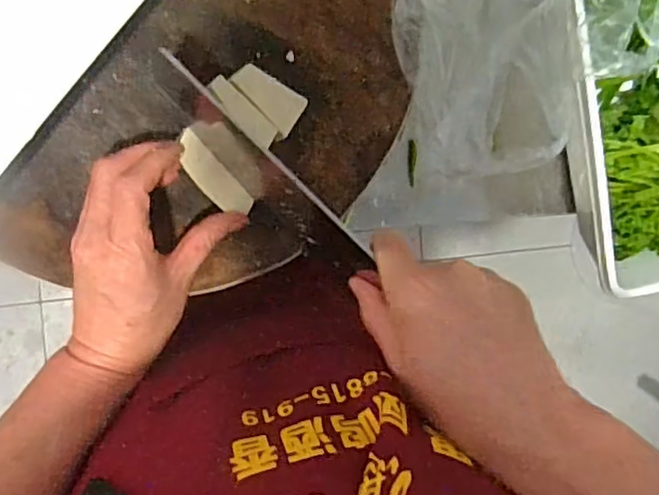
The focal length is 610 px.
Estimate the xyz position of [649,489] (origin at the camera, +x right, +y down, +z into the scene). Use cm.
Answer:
(13.7, 10.3, 28.9)

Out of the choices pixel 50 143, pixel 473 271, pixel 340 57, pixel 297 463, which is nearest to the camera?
pixel 297 463

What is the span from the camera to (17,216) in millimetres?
369

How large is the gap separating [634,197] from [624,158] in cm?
3.1

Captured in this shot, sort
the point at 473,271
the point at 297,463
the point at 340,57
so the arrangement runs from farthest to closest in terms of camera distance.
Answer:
the point at 340,57 → the point at 473,271 → the point at 297,463

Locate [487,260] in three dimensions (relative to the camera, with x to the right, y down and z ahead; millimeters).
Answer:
(322, 23, 1310)

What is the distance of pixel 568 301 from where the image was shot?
1301 millimetres

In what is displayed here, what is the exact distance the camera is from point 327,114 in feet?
1.38

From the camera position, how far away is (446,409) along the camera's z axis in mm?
305

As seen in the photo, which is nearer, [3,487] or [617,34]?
[3,487]

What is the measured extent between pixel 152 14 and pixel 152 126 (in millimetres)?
74

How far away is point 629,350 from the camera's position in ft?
5.39

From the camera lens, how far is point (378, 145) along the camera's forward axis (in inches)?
16.99

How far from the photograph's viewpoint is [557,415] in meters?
0.30

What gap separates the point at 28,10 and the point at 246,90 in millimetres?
160

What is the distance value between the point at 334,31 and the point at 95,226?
21.0 cm

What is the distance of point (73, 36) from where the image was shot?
0.39m

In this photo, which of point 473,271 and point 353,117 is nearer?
point 473,271

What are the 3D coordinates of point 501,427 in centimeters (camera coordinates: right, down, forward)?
(7.8, 8.2, 29.8)

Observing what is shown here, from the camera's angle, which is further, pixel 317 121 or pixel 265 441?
pixel 317 121

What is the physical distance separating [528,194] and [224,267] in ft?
0.92

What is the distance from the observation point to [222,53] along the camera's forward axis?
394mm

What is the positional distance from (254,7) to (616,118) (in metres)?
0.31
